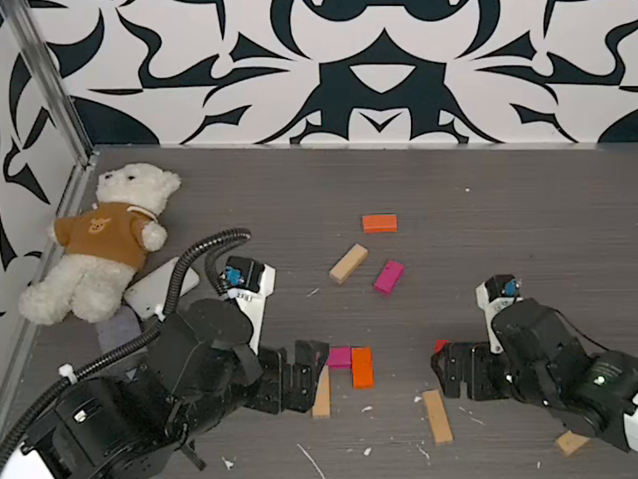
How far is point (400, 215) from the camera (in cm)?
110.8
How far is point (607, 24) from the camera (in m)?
1.076
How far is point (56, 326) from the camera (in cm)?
94.7
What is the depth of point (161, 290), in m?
1.008
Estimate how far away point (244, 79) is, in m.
1.157
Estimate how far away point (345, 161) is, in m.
1.264
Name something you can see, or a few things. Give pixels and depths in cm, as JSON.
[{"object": "white teddy bear brown shirt", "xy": [101, 244], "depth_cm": 99.7}]
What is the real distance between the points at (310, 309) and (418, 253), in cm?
21.7
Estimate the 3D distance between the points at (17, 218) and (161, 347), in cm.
68.6
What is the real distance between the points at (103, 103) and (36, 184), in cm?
19.4
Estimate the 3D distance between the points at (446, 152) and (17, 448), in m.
0.968
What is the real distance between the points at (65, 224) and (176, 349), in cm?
65.6
